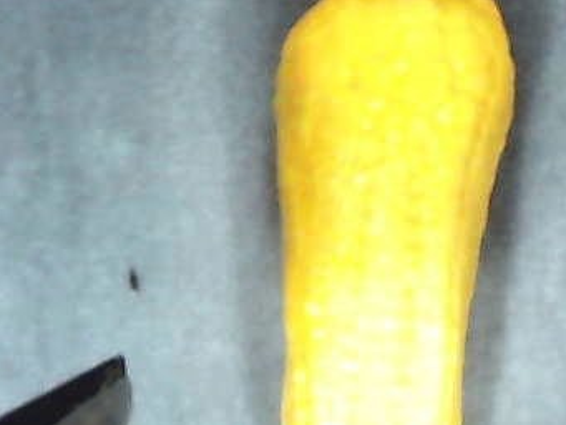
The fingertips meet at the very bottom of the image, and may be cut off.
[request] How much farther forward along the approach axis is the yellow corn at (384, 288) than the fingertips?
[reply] 24 millimeters
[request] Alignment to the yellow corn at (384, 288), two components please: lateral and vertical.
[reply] 1 millimeter right; 11 millimeters up
